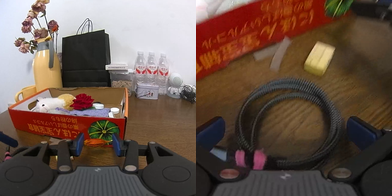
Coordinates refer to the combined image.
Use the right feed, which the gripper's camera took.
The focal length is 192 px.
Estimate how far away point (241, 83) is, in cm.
19.3
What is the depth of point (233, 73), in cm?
20.1
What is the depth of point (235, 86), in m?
0.19
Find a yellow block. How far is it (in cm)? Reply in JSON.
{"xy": [319, 58], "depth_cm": 19.2}
